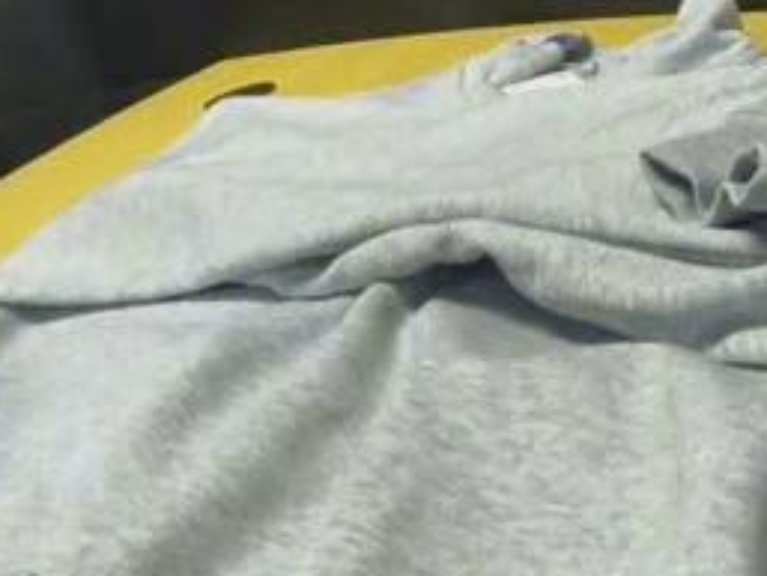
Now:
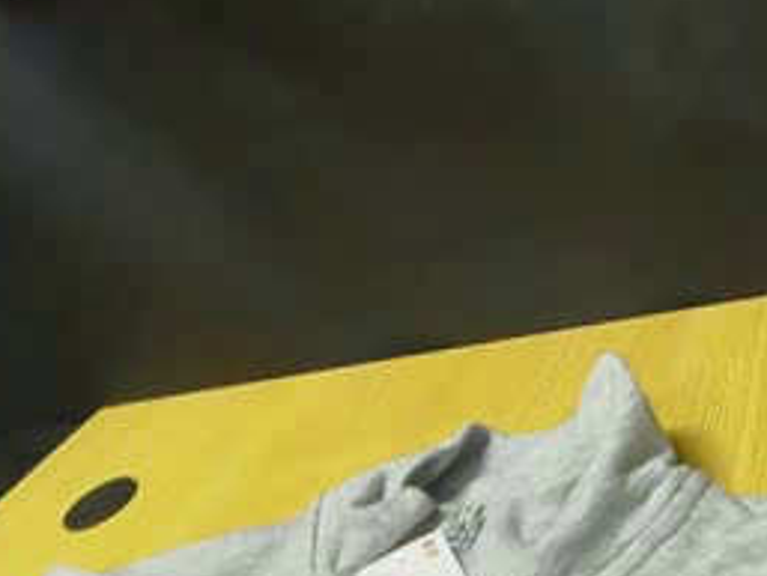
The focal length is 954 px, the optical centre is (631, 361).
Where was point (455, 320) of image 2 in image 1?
[557, 1]
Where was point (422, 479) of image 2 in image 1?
[558, 41]
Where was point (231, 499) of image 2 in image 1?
[368, 90]
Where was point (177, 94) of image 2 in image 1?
out of view
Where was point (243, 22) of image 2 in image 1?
out of view
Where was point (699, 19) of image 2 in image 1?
out of view
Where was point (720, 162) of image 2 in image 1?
out of view
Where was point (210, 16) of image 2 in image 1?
out of view
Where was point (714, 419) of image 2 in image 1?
hidden
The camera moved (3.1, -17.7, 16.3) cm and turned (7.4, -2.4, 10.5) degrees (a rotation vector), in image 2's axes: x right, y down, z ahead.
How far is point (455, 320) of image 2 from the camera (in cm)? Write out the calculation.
Same point in image 1: (557, 1)
Lens distortion: too large to triangulate
Estimated depth ≈ 54.7 cm
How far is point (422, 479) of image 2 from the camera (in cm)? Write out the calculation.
Same point in image 1: (558, 41)
Lens distortion: too large to triangulate
Estimated depth ≈ 39.0 cm
